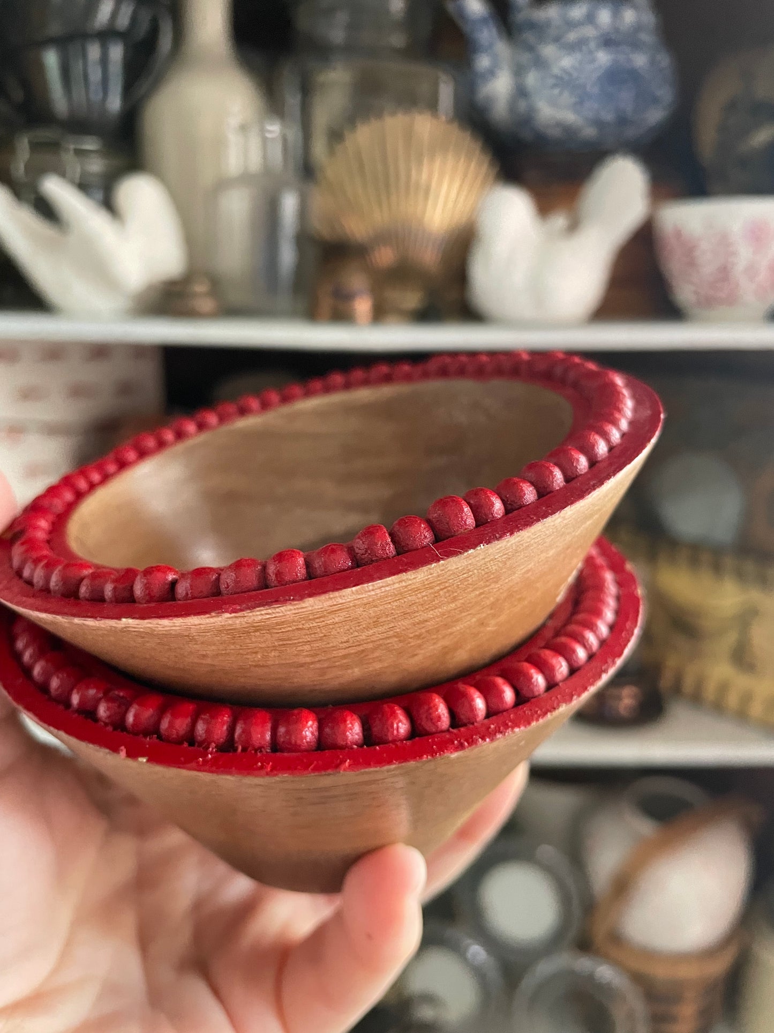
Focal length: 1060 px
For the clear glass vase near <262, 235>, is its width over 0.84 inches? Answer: yes
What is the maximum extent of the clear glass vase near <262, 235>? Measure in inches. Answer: Around 3.9 inches long.
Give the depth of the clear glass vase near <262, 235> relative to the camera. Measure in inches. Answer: Roughly 21.6 inches from the viewpoint.
